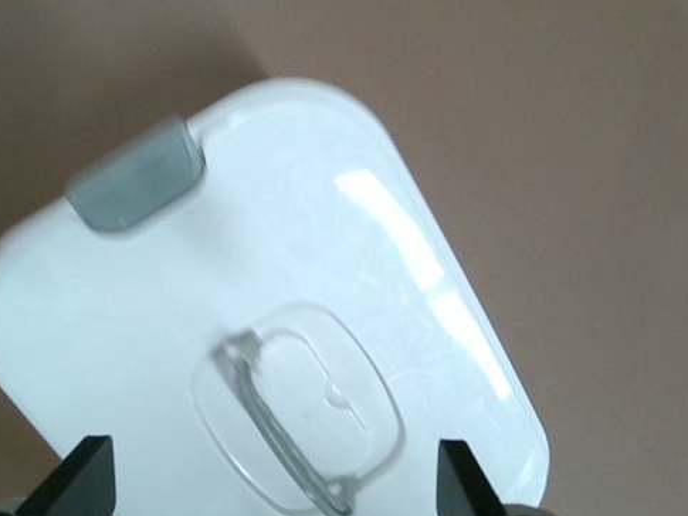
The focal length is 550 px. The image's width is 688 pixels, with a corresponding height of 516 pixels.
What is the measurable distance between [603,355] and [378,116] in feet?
1.008

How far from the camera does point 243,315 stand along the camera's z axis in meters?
0.312

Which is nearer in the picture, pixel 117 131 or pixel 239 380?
pixel 239 380

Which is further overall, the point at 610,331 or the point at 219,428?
the point at 610,331

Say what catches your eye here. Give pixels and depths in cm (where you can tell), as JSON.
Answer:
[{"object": "handle", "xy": [275, 438]}, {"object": "lid", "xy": [322, 233], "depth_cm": 30.9}]

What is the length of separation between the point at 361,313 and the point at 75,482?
0.717 ft

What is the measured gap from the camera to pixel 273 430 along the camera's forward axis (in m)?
0.335

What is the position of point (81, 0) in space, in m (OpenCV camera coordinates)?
(-0.184, -0.180, 0.374)

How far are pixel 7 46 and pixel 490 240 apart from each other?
39.7cm

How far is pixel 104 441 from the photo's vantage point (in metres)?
0.139

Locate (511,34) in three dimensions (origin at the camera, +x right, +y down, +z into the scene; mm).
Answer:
(132, -177, 445)

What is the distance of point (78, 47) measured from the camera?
0.380 metres

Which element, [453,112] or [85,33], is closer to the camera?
[85,33]

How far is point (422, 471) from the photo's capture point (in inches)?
14.37

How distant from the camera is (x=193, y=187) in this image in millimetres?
286

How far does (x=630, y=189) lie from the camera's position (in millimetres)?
495

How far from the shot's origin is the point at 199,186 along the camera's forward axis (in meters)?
0.287

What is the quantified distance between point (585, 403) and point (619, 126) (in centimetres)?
25.4
